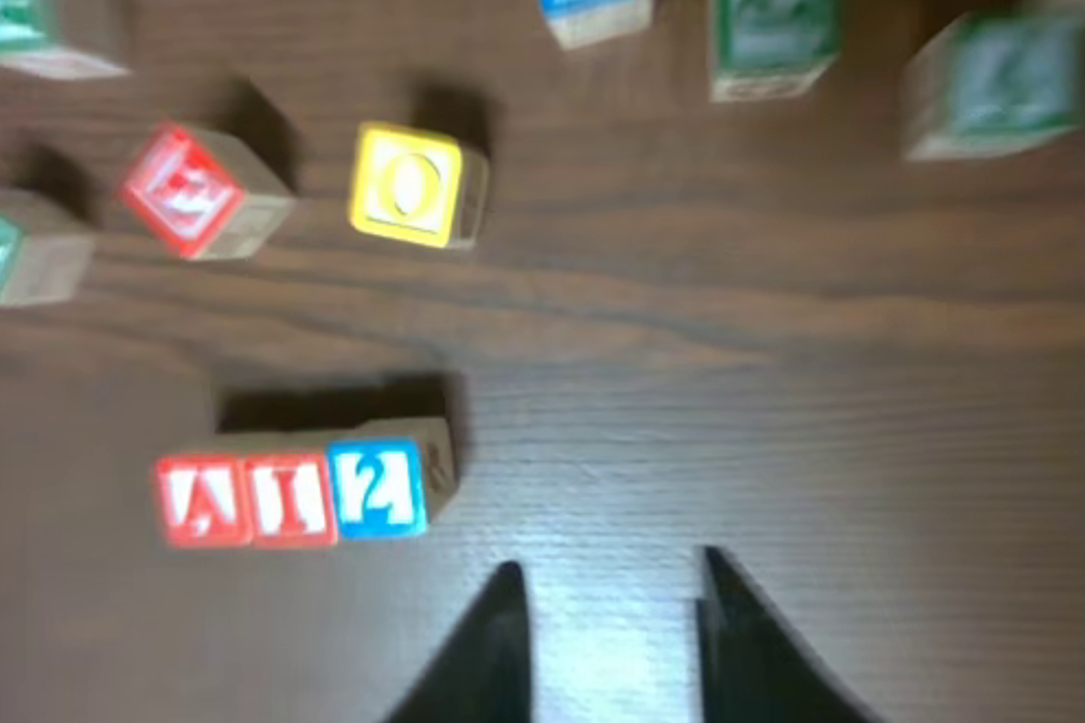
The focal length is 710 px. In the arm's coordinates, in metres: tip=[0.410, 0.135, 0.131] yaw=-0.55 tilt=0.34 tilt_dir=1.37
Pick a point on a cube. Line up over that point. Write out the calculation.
Cube: at (998, 71)
Going straight down, the gripper lands at: (648, 413)
Error right in the picture ≈ 0.091 m
Error up in the picture ≈ 0.099 m
Picture right, in the arm's axes = (cos(yaw), sin(yaw)) = (cos(-0.55), sin(-0.55)) = (0.853, -0.523)
Picture up, in the arm's axes = (-sin(yaw), cos(yaw)) = (0.523, 0.853)
Move = error right × picture right + error up × picture up = 0.091 × (0.853, -0.523) + 0.099 × (0.523, 0.853) = (0.129, 0.037) m
Goal = tip + move = (0.410, 0.135) + (0.129, 0.037) = (0.539, 0.172) m
Distance to move = √(0.129² + 0.037²) = 0.134 m
Lined up before moving (within 0.02 m)? 0.134 ≥ 0.02, so no
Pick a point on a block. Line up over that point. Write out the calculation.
Block: at (209, 196)
Going straight down, the gripper lands at: (648, 413)
Error right in the picture ≈ -0.130 m
Error up in the picture ≈ 0.068 m
Picture right, in the arm's axes = (cos(yaw), sin(yaw)) = (cos(-0.55), sin(-0.55)) = (0.853, -0.523)
Picture up, in the arm's axes = (-sin(yaw), cos(yaw)) = (0.523, 0.853)
Move = error right × picture right + error up × picture up = -0.130 × (0.853, -0.523) + 0.068 × (0.523, 0.853) = (-0.075, 0.126) m
Goal = tip + move = (0.410, 0.135) + (-0.075, 0.126) = (0.335, 0.261) m
Distance to move = √((-0.075)² + 0.126²) = 0.147 m
Lined up before moving (within 0.02 m)? 0.147 ≥ 0.02, so no
